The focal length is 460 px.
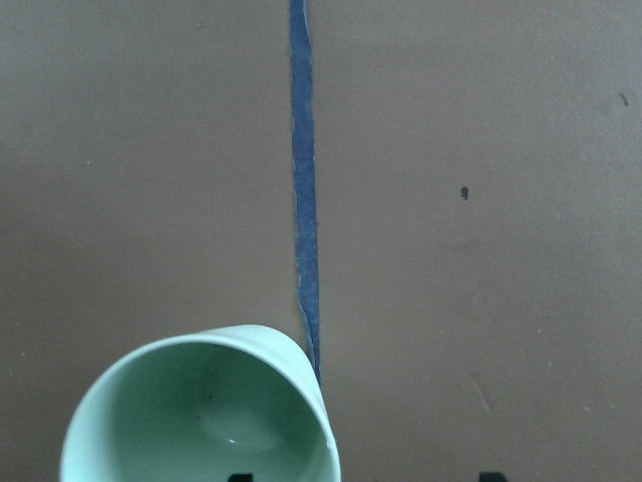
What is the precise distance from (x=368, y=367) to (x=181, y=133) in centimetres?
13.6

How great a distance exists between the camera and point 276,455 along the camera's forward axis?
20.4cm

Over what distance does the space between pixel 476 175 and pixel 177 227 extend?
0.453 ft

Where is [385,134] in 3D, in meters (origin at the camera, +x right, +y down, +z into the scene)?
(0.029, -0.048, 0.211)

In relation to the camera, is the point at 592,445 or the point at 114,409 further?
the point at 592,445

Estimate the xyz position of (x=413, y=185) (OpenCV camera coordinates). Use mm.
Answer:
(41, -25, 210)

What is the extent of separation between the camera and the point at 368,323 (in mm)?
208

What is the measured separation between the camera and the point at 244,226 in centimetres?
21.1

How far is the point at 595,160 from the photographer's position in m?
0.21

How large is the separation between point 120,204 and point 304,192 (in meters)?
0.08

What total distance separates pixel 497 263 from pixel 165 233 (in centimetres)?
15.1

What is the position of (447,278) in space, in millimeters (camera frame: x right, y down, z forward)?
(56, 18, 208)

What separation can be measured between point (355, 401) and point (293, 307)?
0.164 ft

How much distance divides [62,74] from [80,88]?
1.1cm

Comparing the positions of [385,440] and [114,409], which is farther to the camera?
[385,440]

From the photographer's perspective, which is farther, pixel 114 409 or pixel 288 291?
pixel 288 291

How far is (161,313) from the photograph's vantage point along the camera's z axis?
21.0 centimetres

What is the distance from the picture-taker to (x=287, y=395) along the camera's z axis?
8.12 inches

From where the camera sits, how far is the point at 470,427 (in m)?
0.21

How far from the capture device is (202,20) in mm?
214

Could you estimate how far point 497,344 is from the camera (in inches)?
8.16
